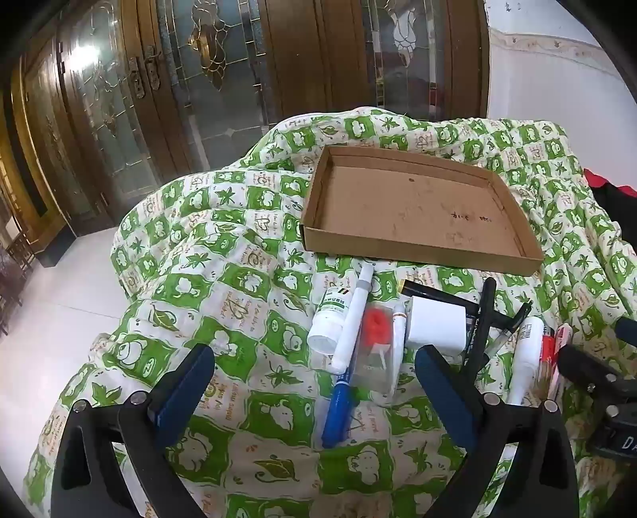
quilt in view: yep
